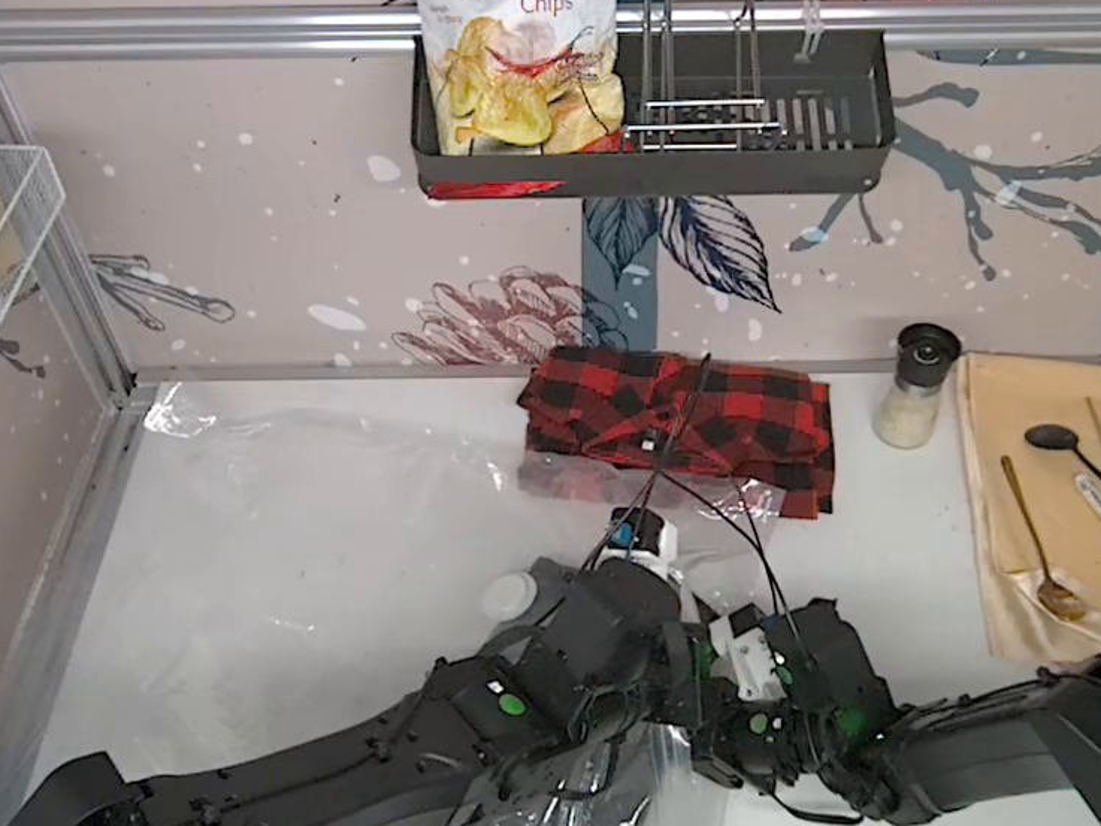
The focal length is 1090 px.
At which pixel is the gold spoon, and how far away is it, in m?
(1058, 599), 1.018 m
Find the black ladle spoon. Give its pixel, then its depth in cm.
(1050, 438), 116.0 cm
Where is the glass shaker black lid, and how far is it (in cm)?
(913, 408), 113.7 cm
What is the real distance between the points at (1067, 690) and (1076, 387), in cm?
74.2
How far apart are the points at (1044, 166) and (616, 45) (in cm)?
51.2
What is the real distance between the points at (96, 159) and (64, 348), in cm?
22.7
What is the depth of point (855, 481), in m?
1.134
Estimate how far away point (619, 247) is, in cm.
119.0
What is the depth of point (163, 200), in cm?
113.5
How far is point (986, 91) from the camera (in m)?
1.056
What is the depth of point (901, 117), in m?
1.069
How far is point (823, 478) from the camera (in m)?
1.130
